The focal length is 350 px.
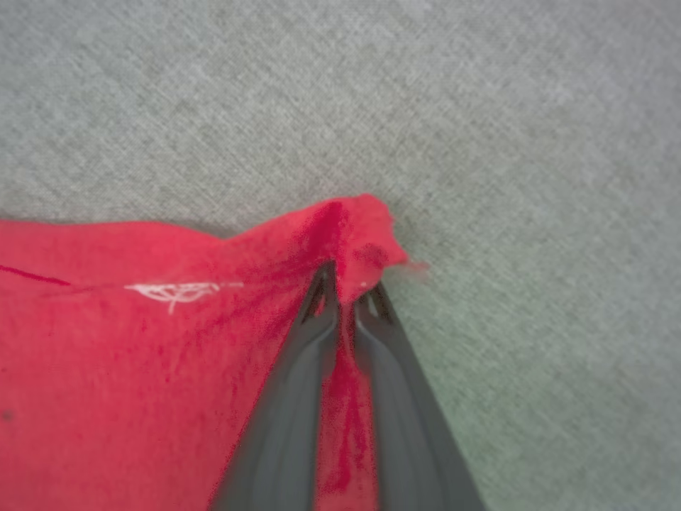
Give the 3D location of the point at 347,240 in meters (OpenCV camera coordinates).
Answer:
(0.002, -0.004, 0.090)

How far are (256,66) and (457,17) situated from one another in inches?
2.24

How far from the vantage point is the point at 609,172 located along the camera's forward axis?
3.99 inches

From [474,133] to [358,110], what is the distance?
0.108 feet

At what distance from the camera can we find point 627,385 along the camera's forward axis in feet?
0.351

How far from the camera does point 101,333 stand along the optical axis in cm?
8.9

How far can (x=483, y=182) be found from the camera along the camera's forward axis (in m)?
0.097

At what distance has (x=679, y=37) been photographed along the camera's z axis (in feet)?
0.337

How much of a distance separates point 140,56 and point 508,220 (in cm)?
10.8

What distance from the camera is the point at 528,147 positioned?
98mm

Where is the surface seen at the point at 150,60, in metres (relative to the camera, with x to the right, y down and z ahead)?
(-0.049, -0.050, 0.086)

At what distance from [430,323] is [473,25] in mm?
84

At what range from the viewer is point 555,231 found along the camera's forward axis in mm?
100

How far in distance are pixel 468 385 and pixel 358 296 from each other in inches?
1.80

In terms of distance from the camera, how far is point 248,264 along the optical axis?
90mm

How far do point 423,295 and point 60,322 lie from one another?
3.77 inches

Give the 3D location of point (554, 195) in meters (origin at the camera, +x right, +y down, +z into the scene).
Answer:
(0.062, -0.018, 0.100)

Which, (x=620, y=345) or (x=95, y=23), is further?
(x=620, y=345)

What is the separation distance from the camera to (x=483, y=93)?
0.096m
